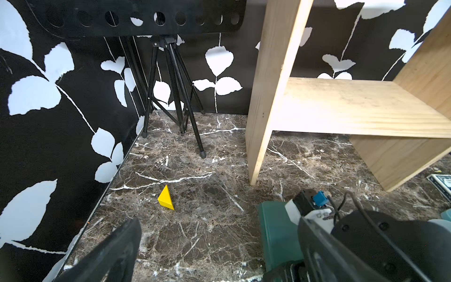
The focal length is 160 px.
Compute the distance along the gripper's forward axis from the finger tips to the yellow triangular block. A rough figure will do.

~21 centimeters

Relative to the gripper, how far over to the left or right is the yellow triangular block? A rough figure will do.

Left 14 centimeters

